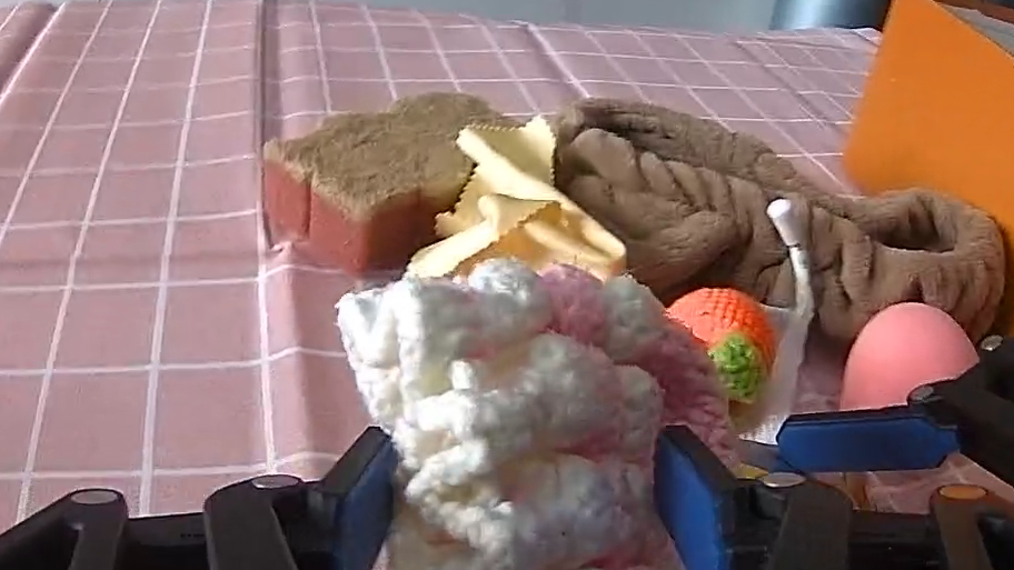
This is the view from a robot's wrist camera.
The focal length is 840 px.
Q: Turned a quarter turn counterclockwise, would the sponge at (376, 176) sit above the egg at (904, 359) in the picture?
A: no
Q: If the egg at (904, 359) were knocked directly away from the sponge at (376, 176), would it slide toward the right or left edge of the picture?
A: right
Q: If the items were listed from top to bottom as they appear in the image, would the egg at (904, 359) come after the sponge at (376, 176)?
A: yes
